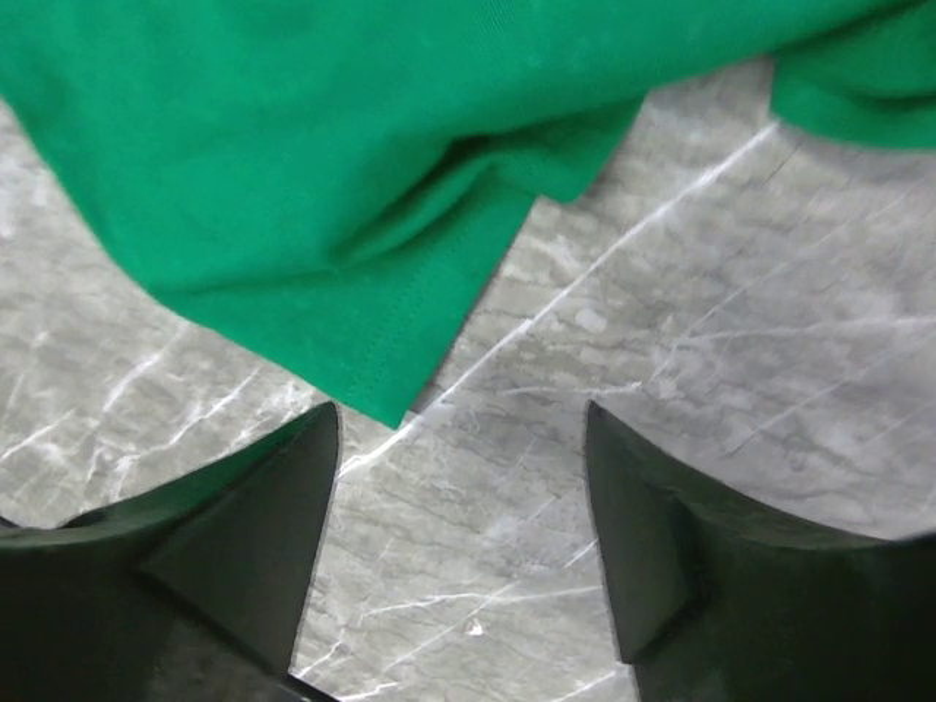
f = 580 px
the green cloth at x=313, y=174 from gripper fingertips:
0.072 m
